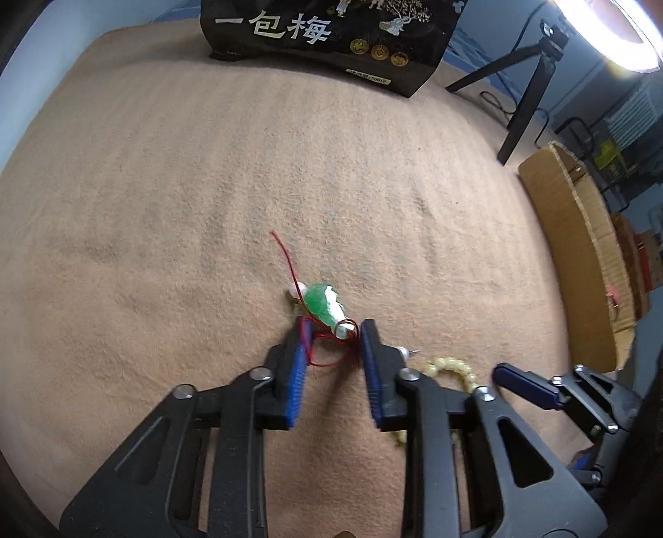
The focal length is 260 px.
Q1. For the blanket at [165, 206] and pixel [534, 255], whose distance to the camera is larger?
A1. pixel [534, 255]

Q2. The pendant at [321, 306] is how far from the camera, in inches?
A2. 4.9

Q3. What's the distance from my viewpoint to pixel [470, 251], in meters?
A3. 0.168

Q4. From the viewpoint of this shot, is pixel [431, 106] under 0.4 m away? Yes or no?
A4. yes

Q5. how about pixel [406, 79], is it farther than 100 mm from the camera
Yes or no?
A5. yes

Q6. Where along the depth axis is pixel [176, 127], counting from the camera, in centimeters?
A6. 14.2

